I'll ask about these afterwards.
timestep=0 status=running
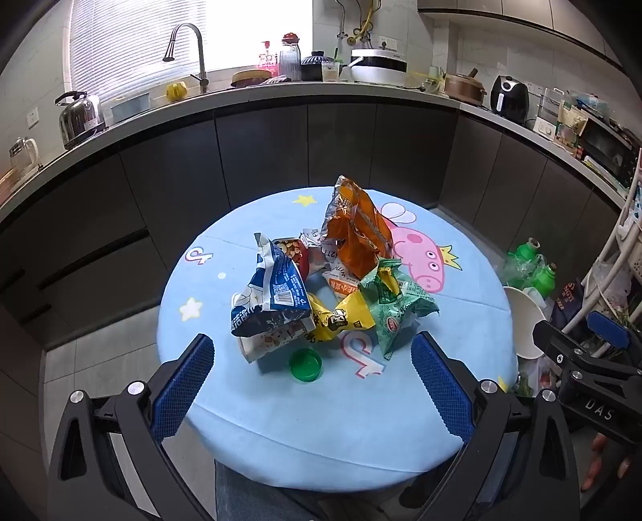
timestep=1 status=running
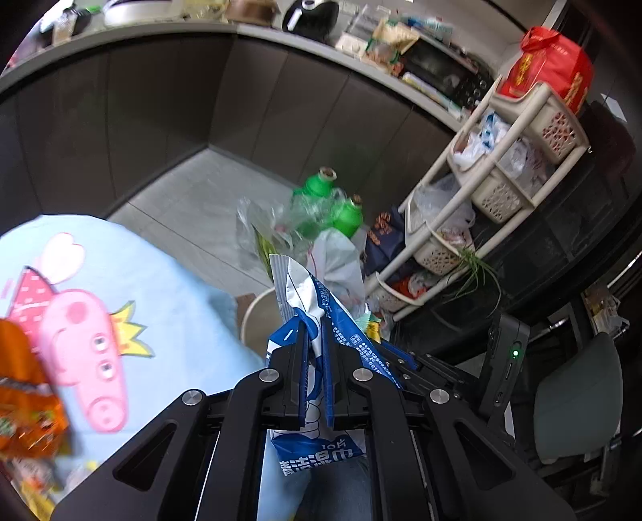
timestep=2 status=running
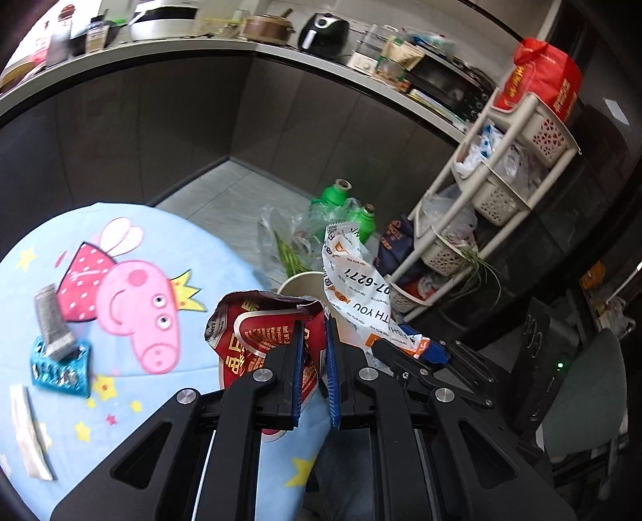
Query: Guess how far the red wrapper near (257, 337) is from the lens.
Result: The red wrapper near (257, 337) sits about 135 mm away.
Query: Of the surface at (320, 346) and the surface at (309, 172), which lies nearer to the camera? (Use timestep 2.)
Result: The surface at (320, 346).
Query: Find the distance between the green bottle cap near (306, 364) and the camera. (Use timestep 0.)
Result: About 266 mm from the camera.
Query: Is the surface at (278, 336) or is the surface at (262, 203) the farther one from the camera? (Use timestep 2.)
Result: My answer is the surface at (262, 203).
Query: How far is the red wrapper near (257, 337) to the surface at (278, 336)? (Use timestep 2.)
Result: Close to 13 mm.
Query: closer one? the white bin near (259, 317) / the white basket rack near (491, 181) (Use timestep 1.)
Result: The white bin is nearer the lens.
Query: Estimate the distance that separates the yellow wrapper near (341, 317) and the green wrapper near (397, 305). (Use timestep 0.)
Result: About 64 mm apart.
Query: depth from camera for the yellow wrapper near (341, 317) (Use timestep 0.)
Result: The depth is 256 mm.
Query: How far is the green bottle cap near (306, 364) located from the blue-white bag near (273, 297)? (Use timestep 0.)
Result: roughly 101 mm
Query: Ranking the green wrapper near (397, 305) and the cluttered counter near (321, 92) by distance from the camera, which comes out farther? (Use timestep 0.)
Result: The farther one is the cluttered counter.
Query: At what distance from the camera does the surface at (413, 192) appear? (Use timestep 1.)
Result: That's 904 mm.
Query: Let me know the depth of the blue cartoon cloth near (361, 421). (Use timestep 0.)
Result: About 217 mm from the camera.
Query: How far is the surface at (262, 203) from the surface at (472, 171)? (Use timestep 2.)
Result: approx 1049 mm
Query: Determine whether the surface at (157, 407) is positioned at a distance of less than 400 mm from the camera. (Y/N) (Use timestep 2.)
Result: Y.
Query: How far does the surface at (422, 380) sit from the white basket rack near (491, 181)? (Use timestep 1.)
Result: Somewhere around 589 mm.
